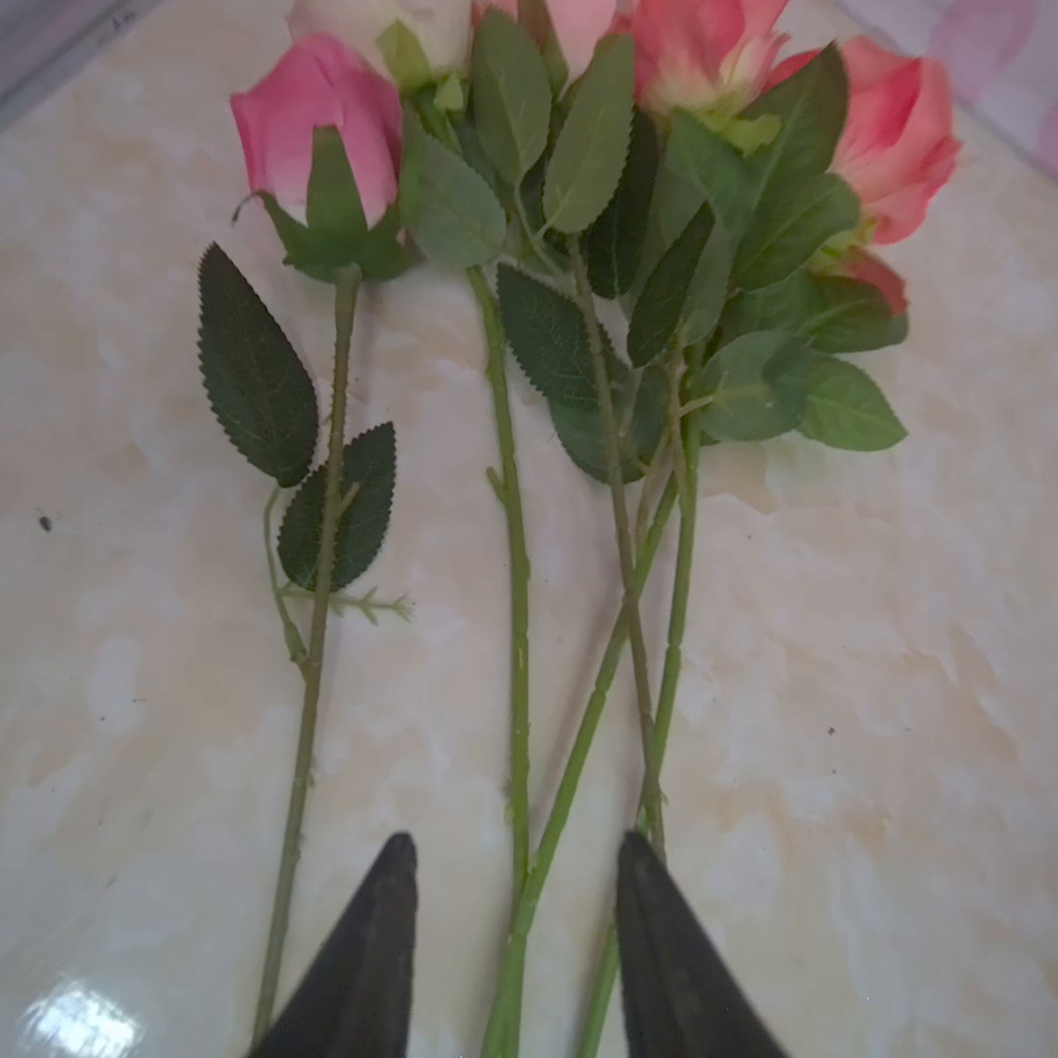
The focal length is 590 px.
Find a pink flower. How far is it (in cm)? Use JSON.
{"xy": [320, 90], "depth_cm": 17.2}
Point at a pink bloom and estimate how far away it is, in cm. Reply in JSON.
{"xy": [708, 46], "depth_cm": 21.2}
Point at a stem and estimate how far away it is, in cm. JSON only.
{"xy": [350, 277], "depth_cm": 18.6}
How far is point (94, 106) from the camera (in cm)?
20.5
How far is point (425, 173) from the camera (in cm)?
20.1
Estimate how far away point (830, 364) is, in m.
0.22
